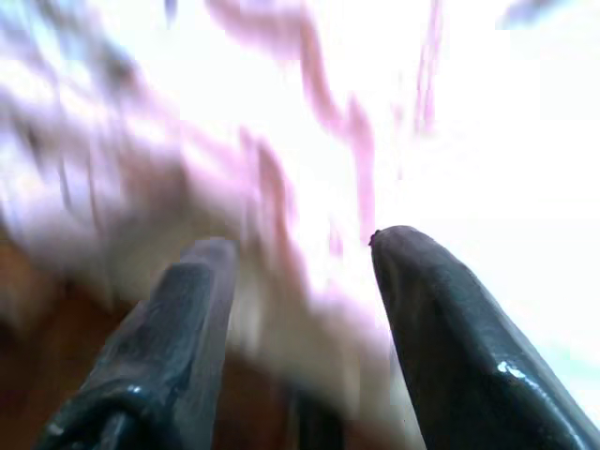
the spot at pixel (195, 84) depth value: 10.2 inches.
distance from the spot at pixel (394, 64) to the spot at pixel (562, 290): 8.1 inches.
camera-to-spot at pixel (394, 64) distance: 11.2 inches.
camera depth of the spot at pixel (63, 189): 10.5 inches.
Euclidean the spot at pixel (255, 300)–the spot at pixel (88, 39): 8.9 inches.
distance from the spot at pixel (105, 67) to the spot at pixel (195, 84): 2.6 inches.
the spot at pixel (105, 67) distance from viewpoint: 10.3 inches.
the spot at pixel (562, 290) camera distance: 10.3 inches.
